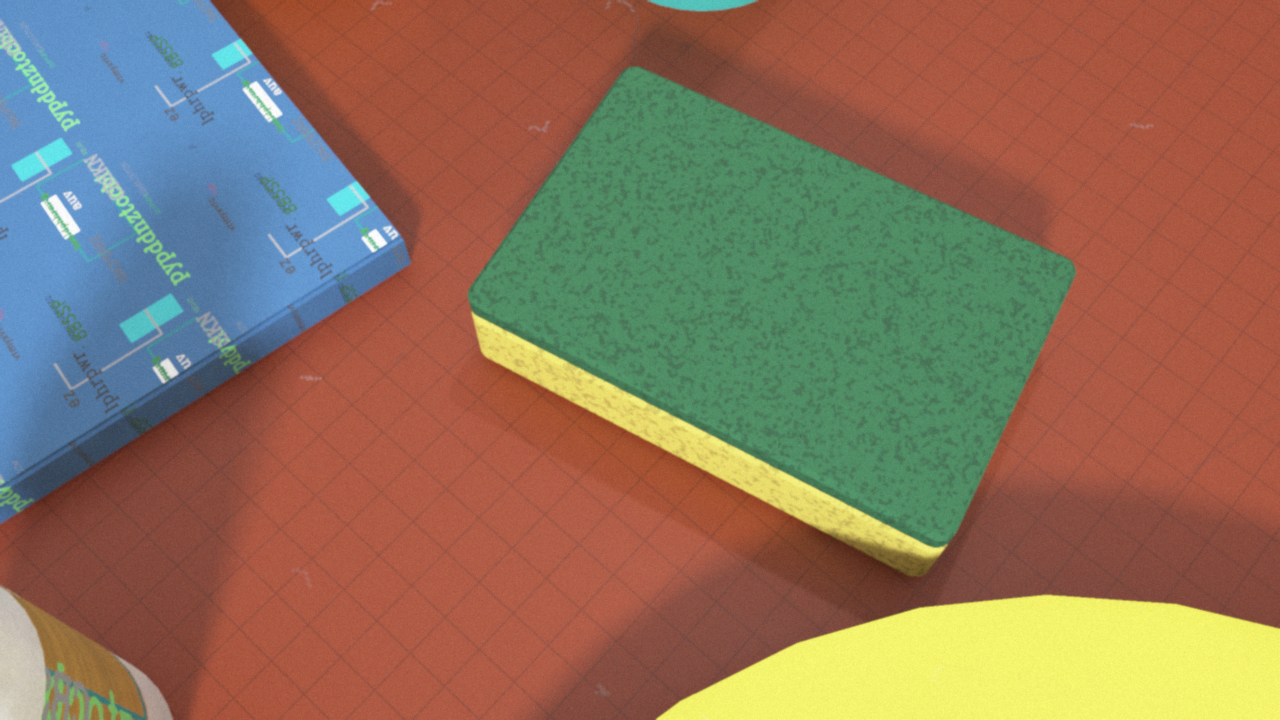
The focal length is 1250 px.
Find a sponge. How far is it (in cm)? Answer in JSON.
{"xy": [773, 315], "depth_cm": 24.4}
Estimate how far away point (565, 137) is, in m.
0.293
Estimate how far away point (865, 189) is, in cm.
25.7
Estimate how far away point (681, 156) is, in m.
0.260
